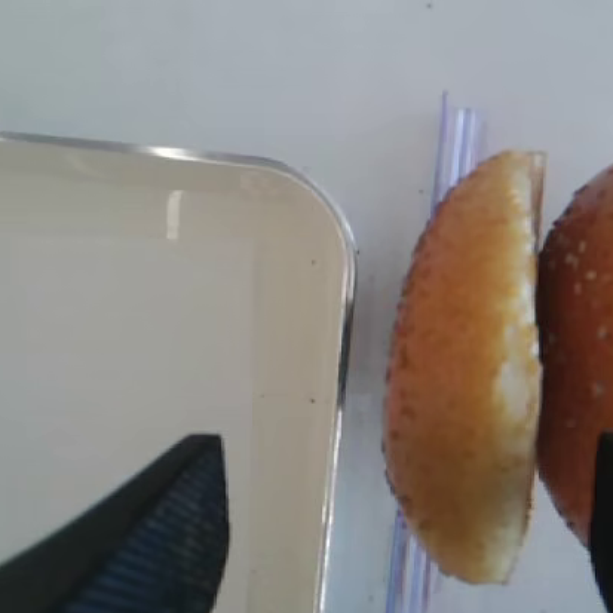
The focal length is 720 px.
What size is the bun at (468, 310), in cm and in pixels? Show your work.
Physical size ≈ 8.1 cm
Edge pixels: (450, 573), (478, 166)
Size in pixels = √((478 − 450)² + (573 − 166)²) = 408 px
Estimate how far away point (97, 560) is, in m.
0.080
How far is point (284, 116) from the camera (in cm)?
21.9
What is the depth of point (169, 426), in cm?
23.2
